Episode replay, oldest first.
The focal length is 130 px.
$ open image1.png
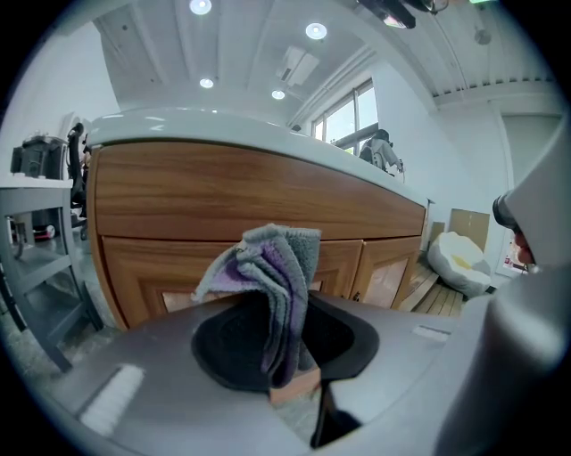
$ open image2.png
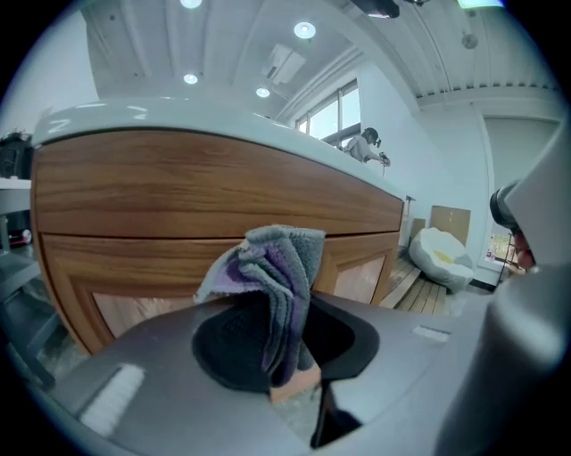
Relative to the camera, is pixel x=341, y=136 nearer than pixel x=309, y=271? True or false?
False
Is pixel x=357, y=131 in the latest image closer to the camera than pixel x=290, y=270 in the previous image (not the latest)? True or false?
False
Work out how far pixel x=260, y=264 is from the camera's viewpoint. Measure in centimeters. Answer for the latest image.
7.7
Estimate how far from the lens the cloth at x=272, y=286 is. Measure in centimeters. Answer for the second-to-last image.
7.7
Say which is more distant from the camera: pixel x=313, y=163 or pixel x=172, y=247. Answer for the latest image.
pixel x=313, y=163
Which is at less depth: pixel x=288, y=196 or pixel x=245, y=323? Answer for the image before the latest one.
pixel x=245, y=323
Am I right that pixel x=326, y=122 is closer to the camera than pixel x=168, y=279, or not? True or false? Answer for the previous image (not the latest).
False
